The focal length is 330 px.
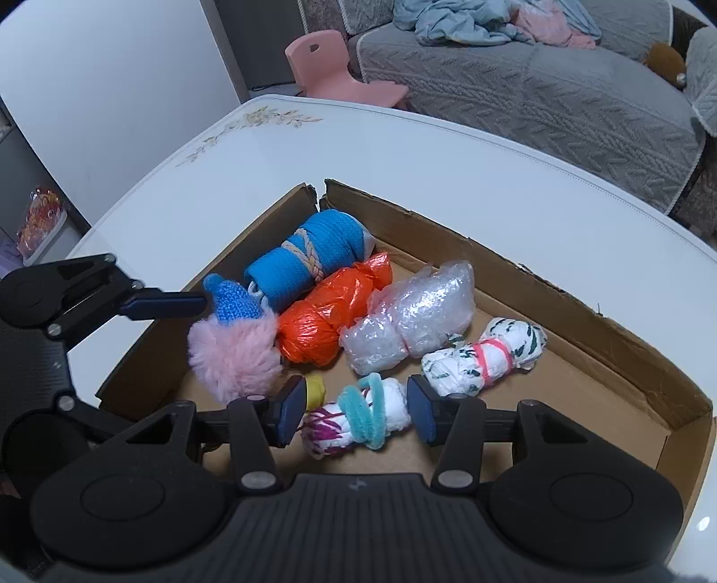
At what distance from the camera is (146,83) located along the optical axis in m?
0.85

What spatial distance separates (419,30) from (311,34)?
34.6 centimetres

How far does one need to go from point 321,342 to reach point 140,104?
4.312 feet

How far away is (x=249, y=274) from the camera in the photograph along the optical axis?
0.20 metres

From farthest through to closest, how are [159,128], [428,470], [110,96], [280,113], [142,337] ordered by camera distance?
[159,128]
[110,96]
[280,113]
[142,337]
[428,470]

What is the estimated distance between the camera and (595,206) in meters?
0.24

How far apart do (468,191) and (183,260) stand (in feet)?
0.92

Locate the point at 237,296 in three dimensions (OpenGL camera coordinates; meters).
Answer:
(-0.069, 0.006, -0.182)

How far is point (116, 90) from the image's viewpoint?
0.77 metres

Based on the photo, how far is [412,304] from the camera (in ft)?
0.59

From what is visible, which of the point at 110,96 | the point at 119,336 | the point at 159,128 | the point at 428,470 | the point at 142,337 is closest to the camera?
the point at 428,470

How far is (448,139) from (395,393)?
0.29m

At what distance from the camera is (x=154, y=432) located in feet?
0.24

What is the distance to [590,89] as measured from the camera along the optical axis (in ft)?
1.89

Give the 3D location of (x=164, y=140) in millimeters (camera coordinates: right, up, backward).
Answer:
(-775, 668, -1054)

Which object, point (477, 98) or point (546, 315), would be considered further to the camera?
point (477, 98)

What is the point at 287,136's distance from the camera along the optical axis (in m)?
0.39

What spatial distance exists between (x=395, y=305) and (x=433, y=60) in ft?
3.28

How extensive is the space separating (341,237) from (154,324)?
0.443ft

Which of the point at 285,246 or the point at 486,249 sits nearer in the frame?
the point at 486,249

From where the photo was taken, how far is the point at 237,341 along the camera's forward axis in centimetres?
17.2

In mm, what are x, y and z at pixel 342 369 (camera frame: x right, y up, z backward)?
(-9, -39, -203)

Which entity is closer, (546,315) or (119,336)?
(546,315)
